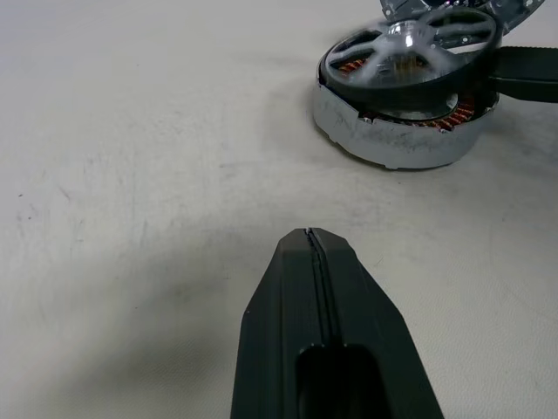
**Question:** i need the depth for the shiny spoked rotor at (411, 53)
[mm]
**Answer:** 162

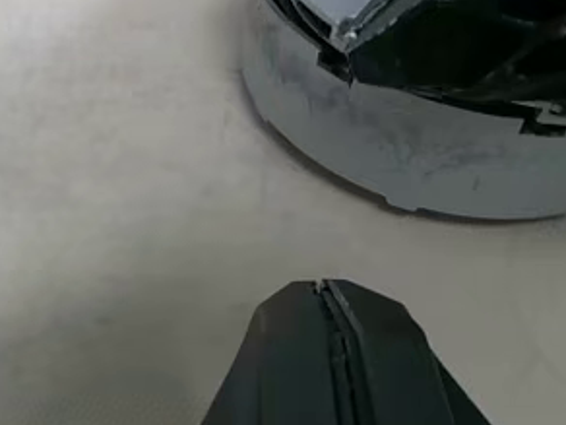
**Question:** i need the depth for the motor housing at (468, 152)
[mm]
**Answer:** 134

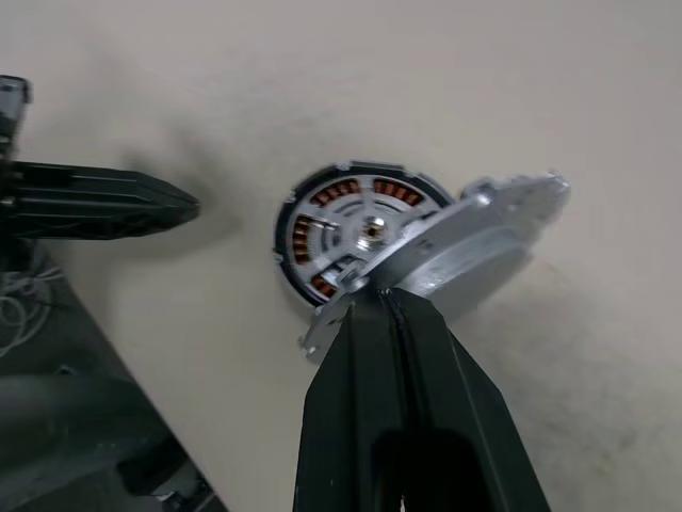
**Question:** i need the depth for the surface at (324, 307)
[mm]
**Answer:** 112

